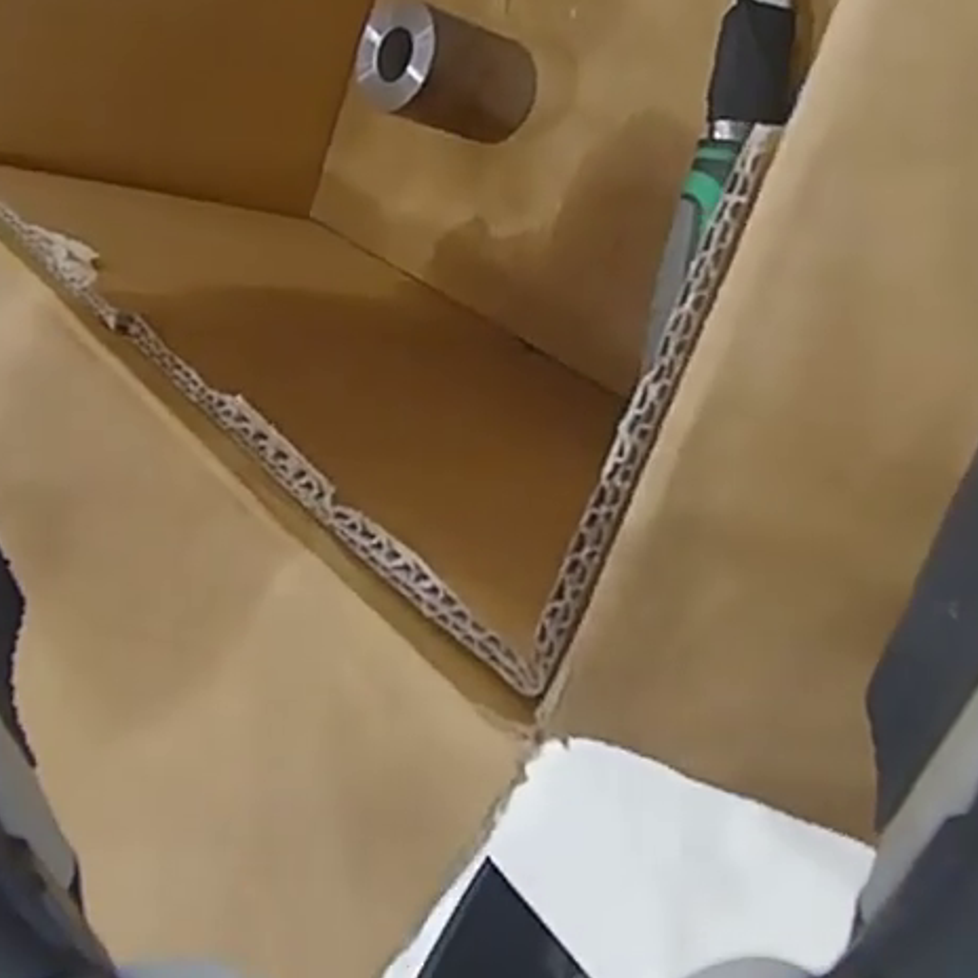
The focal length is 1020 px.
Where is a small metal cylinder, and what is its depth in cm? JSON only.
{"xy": [424, 66], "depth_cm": 32.8}
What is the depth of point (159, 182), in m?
0.403
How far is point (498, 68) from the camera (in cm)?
34.8
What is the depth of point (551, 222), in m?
0.352
